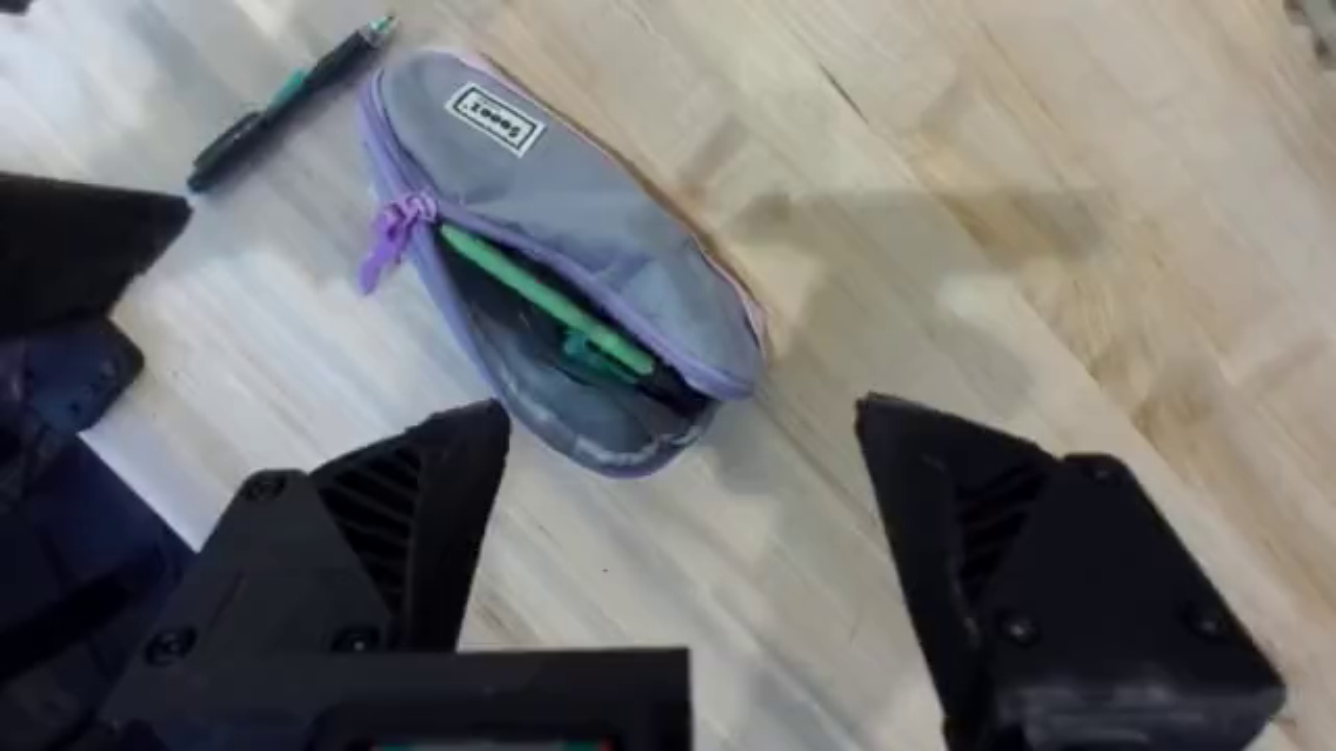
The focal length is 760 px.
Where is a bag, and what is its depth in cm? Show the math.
Location: (489, 170)
Opposite edges: (361, 118), (713, 410)
Size in pixels = √((713 - 361)² + (410 - 118)²) = 457 px
True size ≈ 20.0 cm
Distance from the camera = focal length × true size / size in pixels = 760 × 20.0 / 457 = 33.3 cm
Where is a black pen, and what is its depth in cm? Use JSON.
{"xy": [234, 147], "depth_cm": 39.6}
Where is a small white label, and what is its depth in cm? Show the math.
Location: (512, 128)
Opposite edges: (456, 92), (533, 141)
Size in pixels = √((533 - 456)² + (141 - 92)²) = 91 px
True size ≈ 4.0 cm
Distance from the camera = focal length × true size / size in pixels = 760 × 4.0 / 91 = 33.4 cm
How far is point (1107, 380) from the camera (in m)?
0.379
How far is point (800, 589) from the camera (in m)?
0.420
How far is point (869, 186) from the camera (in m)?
0.374
